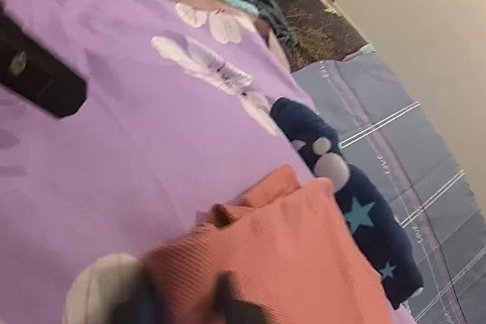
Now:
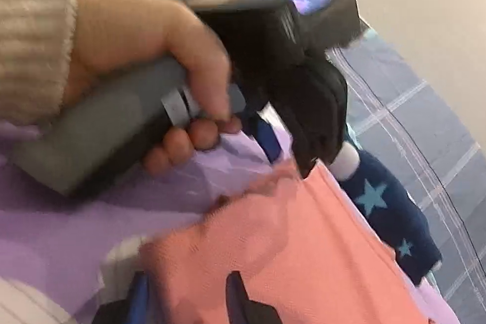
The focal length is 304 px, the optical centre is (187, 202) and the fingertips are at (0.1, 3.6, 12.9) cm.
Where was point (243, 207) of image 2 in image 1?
[239, 215]
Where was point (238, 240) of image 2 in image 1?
[233, 250]
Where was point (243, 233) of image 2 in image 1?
[238, 243]
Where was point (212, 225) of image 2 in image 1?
[209, 234]
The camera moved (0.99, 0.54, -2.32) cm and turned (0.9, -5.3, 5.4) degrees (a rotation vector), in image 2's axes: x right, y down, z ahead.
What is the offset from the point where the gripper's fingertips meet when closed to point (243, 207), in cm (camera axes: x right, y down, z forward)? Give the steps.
In image 1: (239, 215)
Lens distortion: small
With the camera's turn undone = (239, 215) rotated by (-0.9, 5.3, -5.4) degrees = (270, 214)
Disparity in x = 270 - 243 = 27 px
Pixels from centre = 270 - 187 = 83 px
Depth = (focal length · move right - pixels from centre · move ahead) / disparity = (304 · 0.99 - 83 · (-2.32)) / 27 = (300.96 - (-192.56)) / 27 = 493.52 / 27 = 18.3 cm
Right of the camera = (x - centre x) · depth / focal length = (243 - 187) · 18.3 / 304 = 3.4 cm
Down from the camera = (y - centre y) · depth / focal length = (207 - 202) · 18.3 / 304 = 0.3 cm
From the fingertips = (right, down, depth) - fingertips = (3.4, 0.3, 18.3) - (0.1, 3.6, 12.9) = (3.3, -3.3, 5.4) cm
Between the fingers? no
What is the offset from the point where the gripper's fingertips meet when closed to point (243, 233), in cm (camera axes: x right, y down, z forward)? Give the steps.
In image 1: (238, 243)
Lens distortion: small
With the camera's turn undone = (238, 243) rotated by (-0.9, 5.3, -5.4) degrees = (272, 242)
Disparity in x = 272 - 243 = 29 px
Pixels from centre = 272 - 187 = 85 px
Depth = (focal length · move right - pixels from centre · move ahead) / disparity = (304 · 0.99 - 85 · (-2.32)) / 29 = (300.96 - (-197.2)) / 29 = 498.16 / 29 = 17.2 cm
Right of the camera = (x - centre x) · depth / focal length = (243 - 187) · 17.2 / 304 = 3.2 cm
Down from the camera = (y - centre y) · depth / focal length = (233 - 202) · 17.2 / 304 = 1.8 cm
From the fingertips = (right, down, depth) - fingertips = (3.2, 1.8, 17.2) - (0.1, 3.6, 12.9) = (3.1, -1.8, 4.3) cm
Between the fingers? no
